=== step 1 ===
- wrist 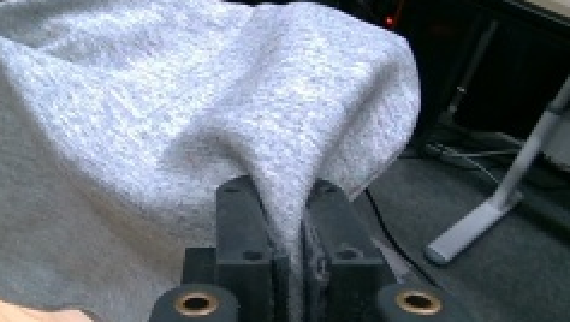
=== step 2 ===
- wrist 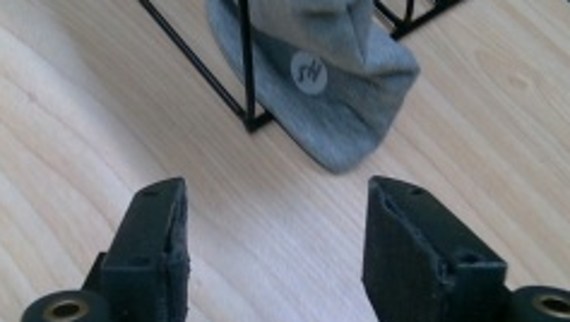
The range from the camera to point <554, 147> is 24.7 centimetres.
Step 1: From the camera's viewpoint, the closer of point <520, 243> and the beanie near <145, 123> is the beanie near <145, 123>.
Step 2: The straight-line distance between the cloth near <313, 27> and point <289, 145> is 5.4 centimetres.
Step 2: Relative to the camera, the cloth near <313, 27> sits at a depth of 16.8 centimetres.
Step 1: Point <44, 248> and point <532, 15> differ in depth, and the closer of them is point <44, 248>.
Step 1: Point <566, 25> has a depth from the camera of 95.1 centimetres.
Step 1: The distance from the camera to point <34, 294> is 19.2 centimetres.
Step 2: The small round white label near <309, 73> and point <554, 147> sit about 12.1 centimetres from each other.
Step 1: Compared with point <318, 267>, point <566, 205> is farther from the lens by 178.0 centimetres.
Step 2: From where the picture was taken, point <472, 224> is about 21.5 centimetres away.
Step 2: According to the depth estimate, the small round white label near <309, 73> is 20.7 centimetres from the camera.
